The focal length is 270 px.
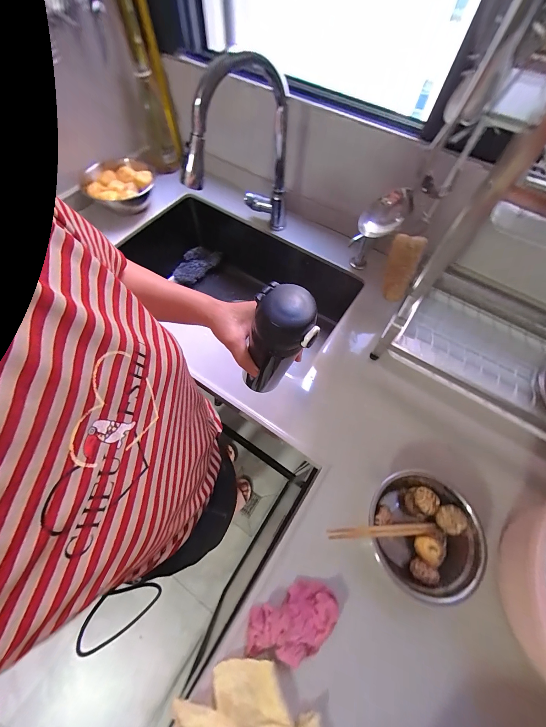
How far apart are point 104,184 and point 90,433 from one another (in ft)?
2.688

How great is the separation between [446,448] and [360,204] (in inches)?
24.69

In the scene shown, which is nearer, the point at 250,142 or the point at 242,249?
the point at 250,142

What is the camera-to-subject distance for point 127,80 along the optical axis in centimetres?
67.8

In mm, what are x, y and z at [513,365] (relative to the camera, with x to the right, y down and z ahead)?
(506, 4, 570)

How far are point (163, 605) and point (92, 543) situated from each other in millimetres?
1142

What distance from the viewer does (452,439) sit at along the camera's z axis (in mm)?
512

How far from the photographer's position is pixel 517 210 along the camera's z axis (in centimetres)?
35.9

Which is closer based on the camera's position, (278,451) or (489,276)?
(489,276)

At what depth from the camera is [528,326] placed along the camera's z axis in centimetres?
61.1

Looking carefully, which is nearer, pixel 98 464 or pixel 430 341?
pixel 98 464

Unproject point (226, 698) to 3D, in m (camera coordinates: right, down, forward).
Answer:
(-0.062, 0.449, 0.363)

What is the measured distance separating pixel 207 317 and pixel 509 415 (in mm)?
579

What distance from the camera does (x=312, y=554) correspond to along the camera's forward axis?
46.0 centimetres

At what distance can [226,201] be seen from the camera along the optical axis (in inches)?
31.65

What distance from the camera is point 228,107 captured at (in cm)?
70.7

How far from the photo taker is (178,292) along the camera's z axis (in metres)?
0.363

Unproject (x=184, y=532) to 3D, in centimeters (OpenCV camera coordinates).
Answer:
(-12.7, 24.1, 38.6)

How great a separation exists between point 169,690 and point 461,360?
1.348 meters

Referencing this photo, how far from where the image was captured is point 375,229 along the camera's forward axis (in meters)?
0.426

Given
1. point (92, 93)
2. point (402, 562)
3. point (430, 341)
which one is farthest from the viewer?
point (92, 93)

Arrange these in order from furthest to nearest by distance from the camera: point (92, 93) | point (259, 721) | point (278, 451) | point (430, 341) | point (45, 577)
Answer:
point (278, 451) > point (92, 93) > point (430, 341) > point (259, 721) > point (45, 577)

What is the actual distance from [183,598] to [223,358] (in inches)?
39.96
